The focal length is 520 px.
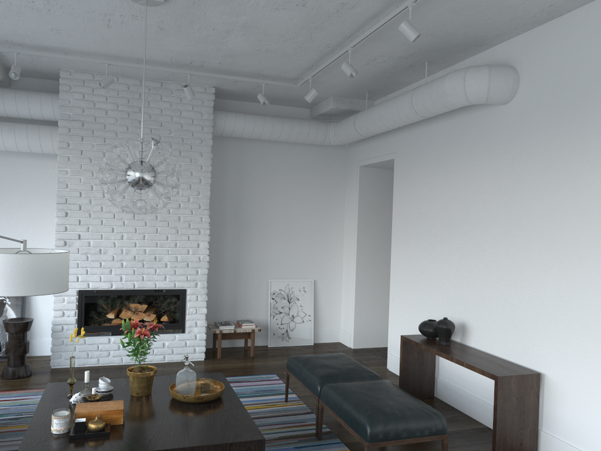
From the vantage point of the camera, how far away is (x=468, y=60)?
4.80 m

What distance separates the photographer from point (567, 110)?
3699mm

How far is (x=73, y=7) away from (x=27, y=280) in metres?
2.46

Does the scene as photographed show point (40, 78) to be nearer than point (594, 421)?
No

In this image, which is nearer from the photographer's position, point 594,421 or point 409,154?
point 594,421

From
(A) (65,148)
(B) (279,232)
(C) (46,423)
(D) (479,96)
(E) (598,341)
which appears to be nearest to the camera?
(C) (46,423)

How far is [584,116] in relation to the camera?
3564 millimetres

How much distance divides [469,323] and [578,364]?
1.18 m

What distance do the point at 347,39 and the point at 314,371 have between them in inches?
110

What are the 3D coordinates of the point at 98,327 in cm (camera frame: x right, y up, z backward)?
(-223, -113, -575)

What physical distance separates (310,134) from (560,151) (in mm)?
3437

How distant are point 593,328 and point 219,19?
350 centimetres

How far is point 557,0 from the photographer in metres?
3.53

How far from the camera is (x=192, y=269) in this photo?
6.08 metres

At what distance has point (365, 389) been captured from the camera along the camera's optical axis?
375 centimetres

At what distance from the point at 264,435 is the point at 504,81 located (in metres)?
3.36

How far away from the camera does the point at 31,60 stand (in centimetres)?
532

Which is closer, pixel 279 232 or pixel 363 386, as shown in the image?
pixel 363 386

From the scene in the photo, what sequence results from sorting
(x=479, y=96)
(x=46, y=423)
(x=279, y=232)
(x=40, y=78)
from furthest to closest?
(x=279, y=232)
(x=40, y=78)
(x=479, y=96)
(x=46, y=423)

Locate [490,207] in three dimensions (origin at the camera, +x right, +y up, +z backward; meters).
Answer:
(1.62, 0.16, -4.44)

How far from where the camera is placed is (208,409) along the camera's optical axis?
345cm

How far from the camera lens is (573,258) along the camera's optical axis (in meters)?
3.62

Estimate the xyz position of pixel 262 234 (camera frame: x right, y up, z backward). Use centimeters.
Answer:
(-50, -11, -694)
